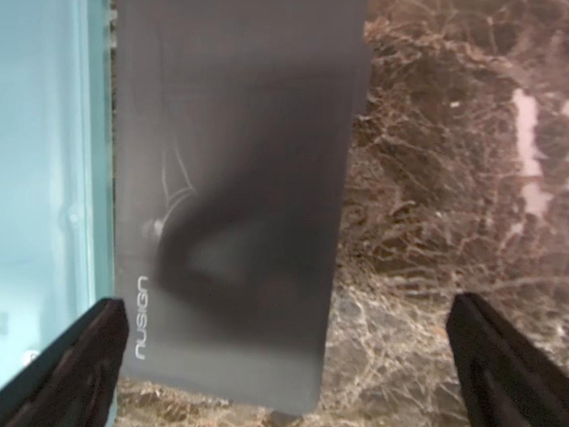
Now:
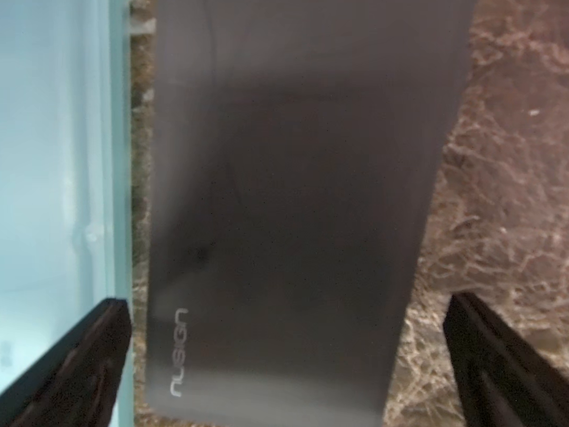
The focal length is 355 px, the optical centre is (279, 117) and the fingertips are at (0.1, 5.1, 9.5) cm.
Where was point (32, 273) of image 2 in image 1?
[26, 250]
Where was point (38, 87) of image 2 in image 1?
[33, 91]
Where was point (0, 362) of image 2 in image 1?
out of view
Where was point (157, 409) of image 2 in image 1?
[131, 380]
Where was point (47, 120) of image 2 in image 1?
[39, 118]
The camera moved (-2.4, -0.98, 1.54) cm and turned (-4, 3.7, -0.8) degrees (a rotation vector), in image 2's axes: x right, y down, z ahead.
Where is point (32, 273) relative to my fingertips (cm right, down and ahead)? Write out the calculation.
In image 1: (26, 250)
Lens distortion: small
Without the rotation = (26, 250) rotated by (4, -3.7, 0.8) degrees = (-5, 224)
Shift in y = 224 - 273 = -49 px
Pixels from centre = 224 - 117 = 107 px
Depth = (focal length · move down - pixels from centre · move ahead) / shift = (355 · (-0.98) - 107 · 1.54) / (-49) = (-347.9 - 164.78) / (-49) = -512.68 / (-49) = 10.5 cm
Right of the camera ≈ -7.3 cm
Down from the camera ≈ 4.3 cm
Offset = (right, down, depth) - fingertips = (-7.3, 4.3, 10.5) - (0.1, 5.1, 9.5) = (-7.4, -0.8, 1.0) cm
Between the fingers? no
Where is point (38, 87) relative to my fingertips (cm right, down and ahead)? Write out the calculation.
In image 1: (33, 91)
Lens distortion: small
Without the rotation = (33, 91) rotated by (4, -3.7, 0.8) degrees = (-4, 60)
Shift in x = -4 - 38 = -42 px
Pixels from centre = -4 - 279 = -283 px
Depth = (focal length · move right - pixels from centre · move ahead) / shift = (355 · (-2.4) - (-283) · 1.54) / (-42) = (-852 - (-435.82)) / (-42) = -416.18 / (-42) = 9.9 cm
Right of the camera = (x - centre x) · depth / focal length = (38 - 279) · 9.9 / 355 = -6.7 cm
Down from the camera = (y - centre y) · depth / focal length = (87 - 117) · 9.9 / 355 = -0.8 cm
Offset = (right, down, depth) - fingertips = (-6.7, -0.8, 9.9) - (0.1, 5.1, 9.5) = (-6.8, -5.9, 0.4) cm
Between the fingers? no
